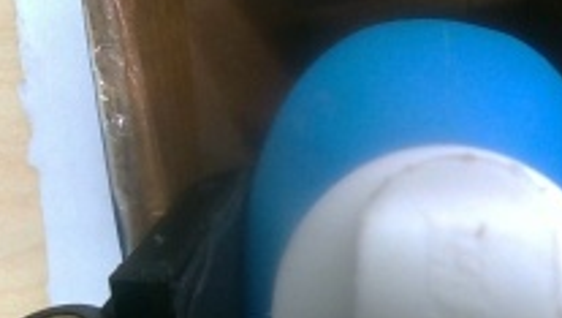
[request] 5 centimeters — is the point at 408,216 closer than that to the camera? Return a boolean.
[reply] false
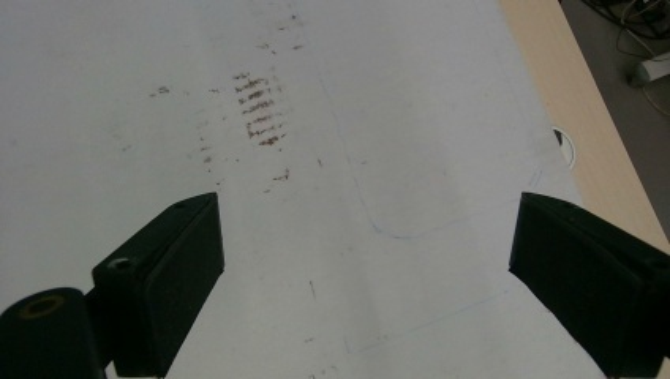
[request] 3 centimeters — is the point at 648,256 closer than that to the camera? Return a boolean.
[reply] false
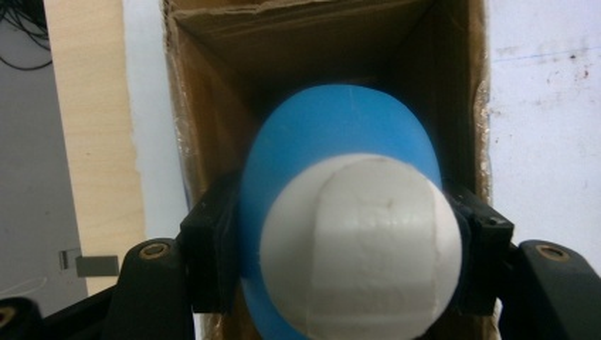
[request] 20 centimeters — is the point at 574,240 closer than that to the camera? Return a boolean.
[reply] false
